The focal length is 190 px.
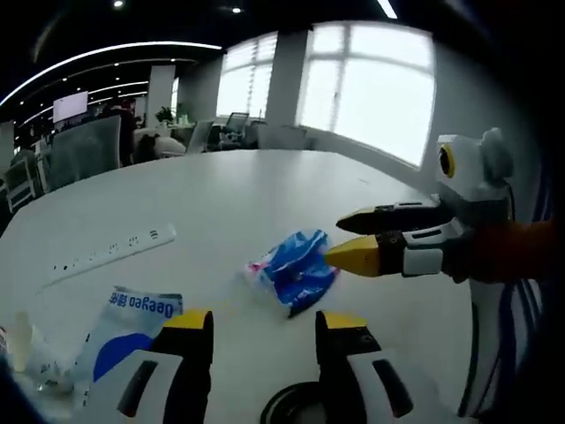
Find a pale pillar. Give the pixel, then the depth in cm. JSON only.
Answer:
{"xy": [284, 84], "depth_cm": 230.8}

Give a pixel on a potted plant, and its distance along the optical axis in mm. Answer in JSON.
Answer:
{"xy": [165, 115], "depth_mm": 2746}

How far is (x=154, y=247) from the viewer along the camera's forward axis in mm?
268

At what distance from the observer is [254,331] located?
185 mm

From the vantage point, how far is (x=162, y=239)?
0.937ft

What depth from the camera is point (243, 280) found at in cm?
24.5

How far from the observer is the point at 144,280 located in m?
0.213

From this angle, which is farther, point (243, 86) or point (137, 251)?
point (243, 86)

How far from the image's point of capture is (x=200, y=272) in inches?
9.63

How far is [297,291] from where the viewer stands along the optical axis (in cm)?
21.1

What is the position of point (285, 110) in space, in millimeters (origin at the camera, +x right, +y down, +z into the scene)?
(155, -1727, 2495)

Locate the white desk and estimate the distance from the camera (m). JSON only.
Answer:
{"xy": [221, 199], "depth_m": 0.418}

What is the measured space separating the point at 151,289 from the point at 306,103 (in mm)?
2822

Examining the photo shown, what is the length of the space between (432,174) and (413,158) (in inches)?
10.69

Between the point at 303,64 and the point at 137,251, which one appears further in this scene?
the point at 303,64

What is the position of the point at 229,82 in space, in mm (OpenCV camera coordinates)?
(-987, -3063, 3133)

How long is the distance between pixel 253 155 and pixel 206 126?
4.654 ft

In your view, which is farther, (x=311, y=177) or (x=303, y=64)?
(x=303, y=64)

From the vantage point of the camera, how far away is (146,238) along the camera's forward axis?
28.2 centimetres

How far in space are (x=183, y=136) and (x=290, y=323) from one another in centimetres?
318.4
